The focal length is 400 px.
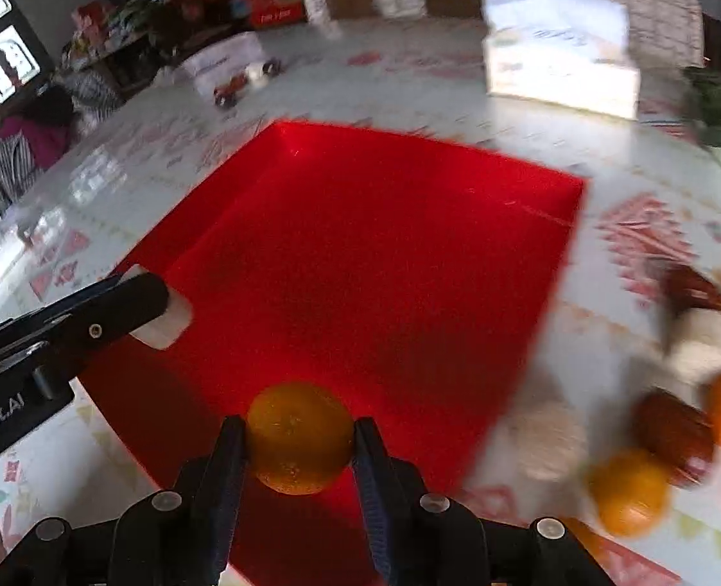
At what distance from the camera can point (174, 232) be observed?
245 mm

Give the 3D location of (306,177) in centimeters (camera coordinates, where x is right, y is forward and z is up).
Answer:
(-3.7, 27.6, 8.4)

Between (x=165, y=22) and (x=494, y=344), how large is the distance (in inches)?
146.11

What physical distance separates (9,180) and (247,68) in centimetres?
80.1

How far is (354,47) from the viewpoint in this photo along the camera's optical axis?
0.475 metres

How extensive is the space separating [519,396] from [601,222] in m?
0.126

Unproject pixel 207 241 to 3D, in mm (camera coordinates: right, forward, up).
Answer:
(-105, 258, 38)

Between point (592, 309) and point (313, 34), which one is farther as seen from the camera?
point (313, 34)

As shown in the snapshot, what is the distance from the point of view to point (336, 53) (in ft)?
1.552

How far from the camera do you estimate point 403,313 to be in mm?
189

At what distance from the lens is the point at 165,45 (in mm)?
2603

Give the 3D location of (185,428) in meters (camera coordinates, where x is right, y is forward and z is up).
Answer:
(-0.084, 0.170, -0.066)

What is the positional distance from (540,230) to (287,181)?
0.581 ft

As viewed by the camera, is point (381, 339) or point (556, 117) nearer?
point (381, 339)

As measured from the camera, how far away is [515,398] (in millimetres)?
155

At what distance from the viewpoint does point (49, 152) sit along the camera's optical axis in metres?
0.774

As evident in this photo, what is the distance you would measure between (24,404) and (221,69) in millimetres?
670

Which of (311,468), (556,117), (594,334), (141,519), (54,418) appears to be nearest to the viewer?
(141,519)

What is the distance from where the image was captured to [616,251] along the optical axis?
0.189 metres

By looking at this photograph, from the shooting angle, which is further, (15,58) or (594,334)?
(15,58)

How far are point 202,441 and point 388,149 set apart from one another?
0.204 m

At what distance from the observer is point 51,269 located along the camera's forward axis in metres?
0.309

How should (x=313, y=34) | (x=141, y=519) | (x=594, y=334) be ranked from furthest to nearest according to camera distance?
(x=313, y=34), (x=594, y=334), (x=141, y=519)
